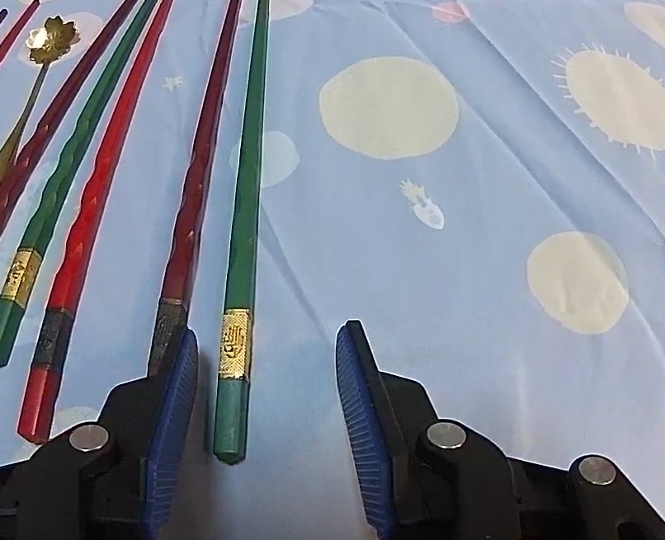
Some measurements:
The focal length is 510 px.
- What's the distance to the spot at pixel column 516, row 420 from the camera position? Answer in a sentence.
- The camera depth at the spot at pixel column 516, row 420 is 4.8 inches.
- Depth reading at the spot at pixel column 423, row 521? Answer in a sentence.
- The spot at pixel column 423, row 521 appears at a camera distance of 2.7 inches.
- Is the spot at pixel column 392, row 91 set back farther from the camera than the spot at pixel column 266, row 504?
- yes
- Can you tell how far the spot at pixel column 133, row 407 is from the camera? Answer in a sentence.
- Measured from the camera, the spot at pixel column 133, row 407 is 3.4 inches away.
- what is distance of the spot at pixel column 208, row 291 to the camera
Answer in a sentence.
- The camera depth at the spot at pixel column 208, row 291 is 5.6 inches.
